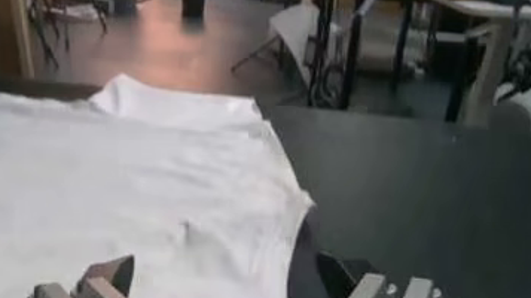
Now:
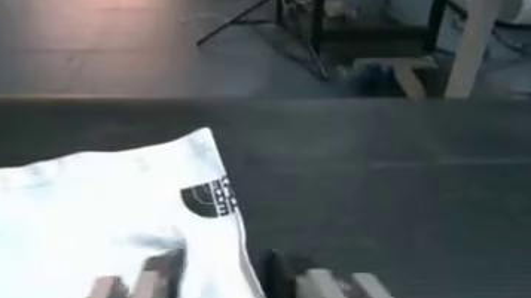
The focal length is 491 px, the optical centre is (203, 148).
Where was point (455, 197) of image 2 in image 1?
[344, 135]
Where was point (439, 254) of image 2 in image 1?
[326, 150]
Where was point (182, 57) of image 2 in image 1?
hidden
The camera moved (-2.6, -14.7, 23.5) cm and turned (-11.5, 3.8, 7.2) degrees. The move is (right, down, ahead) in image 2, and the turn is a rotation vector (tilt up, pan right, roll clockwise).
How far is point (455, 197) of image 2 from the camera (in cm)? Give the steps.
Match in image 1: (344, 135)
Lens distortion: small
Corrected for the turn = (344, 135) rotated by (11.5, -3.8, -7.2) degrees = (304, 20)
Disparity in y = 20 − 197 = -177 px
Pixels from centre = 20 − 148 = -128 px
Depth = (focal length × move down − pixels from centre × move ahead) / disparity = (491 × (-14.7) − (-128) × 23.5) / (-177) = (-7217.7 − (-3008)) / (-177) = -4209.7 / (-177) = 23.8 cm
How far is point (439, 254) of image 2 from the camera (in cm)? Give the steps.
Match in image 1: (326, 150)
Lens distortion: small
Corrected for the turn = (326, 150) rotated by (11.5, -3.8, -7.2) degrees = (287, 37)
Disparity in y = 37 − 254 = -217 px
Pixels from centre = 37 − 148 = -111 px
Depth = (focal length × move down − pixels from centre × move ahead) / disparity = (491 × (-14.7) − (-111) × 23.5) / (-217) = (-7217.7 − (-2608.5)) / (-217) = -4609.2 / (-217) = 21.2 cm
